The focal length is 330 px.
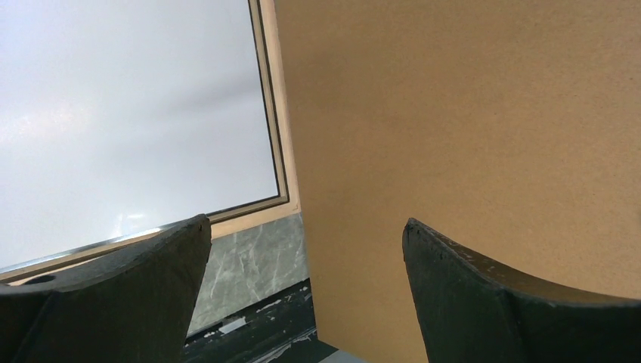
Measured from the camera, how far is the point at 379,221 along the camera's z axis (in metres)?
0.304

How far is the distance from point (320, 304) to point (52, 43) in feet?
1.175

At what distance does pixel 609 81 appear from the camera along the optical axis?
0.178m

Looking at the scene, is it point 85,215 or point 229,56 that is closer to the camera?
point 85,215

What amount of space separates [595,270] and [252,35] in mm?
340

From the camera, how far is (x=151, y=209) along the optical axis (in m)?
0.308

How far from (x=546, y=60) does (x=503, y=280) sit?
178 mm

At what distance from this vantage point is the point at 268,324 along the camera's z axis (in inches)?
15.54

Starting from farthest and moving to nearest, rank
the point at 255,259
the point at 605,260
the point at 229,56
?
the point at 255,259 → the point at 229,56 → the point at 605,260

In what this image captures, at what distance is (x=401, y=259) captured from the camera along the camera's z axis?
30.1 centimetres

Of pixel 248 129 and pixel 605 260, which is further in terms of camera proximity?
pixel 248 129

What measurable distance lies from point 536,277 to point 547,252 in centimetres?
17.3

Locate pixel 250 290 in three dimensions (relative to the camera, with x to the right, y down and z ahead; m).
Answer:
(-0.080, 0.123, 0.376)

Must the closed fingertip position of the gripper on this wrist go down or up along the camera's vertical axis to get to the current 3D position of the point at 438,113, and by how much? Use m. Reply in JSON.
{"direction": "up", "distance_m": 0.070}

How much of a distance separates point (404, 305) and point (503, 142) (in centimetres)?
17.7

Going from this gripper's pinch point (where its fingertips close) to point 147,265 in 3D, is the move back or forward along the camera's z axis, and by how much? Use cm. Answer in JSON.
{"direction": "back", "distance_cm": 5.6}

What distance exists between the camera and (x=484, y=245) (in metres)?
0.249

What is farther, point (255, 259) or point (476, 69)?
point (255, 259)

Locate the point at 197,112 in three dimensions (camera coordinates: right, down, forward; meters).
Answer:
(-0.118, -0.069, 0.314)

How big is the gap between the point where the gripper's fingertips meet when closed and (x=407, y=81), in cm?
15.9

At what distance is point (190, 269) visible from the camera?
12.5 cm

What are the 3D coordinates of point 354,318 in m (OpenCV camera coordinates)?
(0.039, 0.151, 0.365)

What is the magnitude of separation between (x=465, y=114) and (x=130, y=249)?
220mm

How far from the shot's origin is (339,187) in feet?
1.058

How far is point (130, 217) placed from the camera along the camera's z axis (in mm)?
300

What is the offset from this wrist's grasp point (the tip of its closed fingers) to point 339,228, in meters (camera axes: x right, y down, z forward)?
(0.026, 0.029, 0.188)

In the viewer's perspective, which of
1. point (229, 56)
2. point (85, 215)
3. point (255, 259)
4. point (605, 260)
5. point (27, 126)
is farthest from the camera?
point (255, 259)
